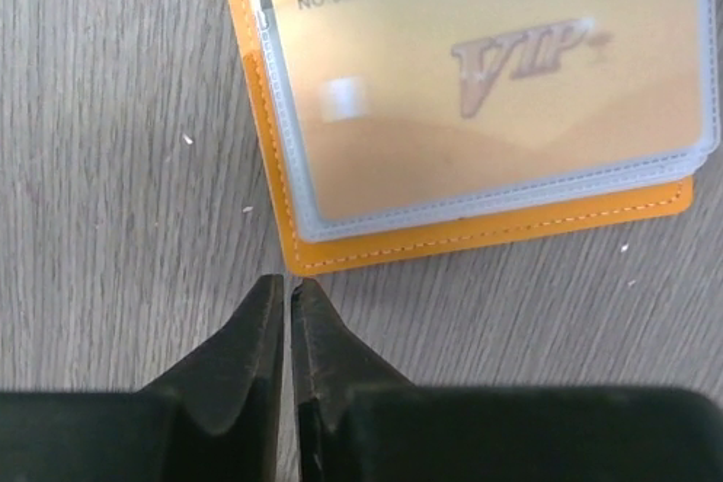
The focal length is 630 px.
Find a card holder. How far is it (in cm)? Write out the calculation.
Pixel: (477, 40)
Edges: (245, 65), (712, 50)
Size in the image = √((712 - 245)² + (65 - 50)²) = 467 px
Actual size ≈ 10.0 cm
Depth = focal length × actual size / size in the image = 630 × 10.0 / 467 = 13.5 cm
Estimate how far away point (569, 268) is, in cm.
17.2
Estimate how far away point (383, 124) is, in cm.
13.6
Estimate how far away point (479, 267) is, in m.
0.17
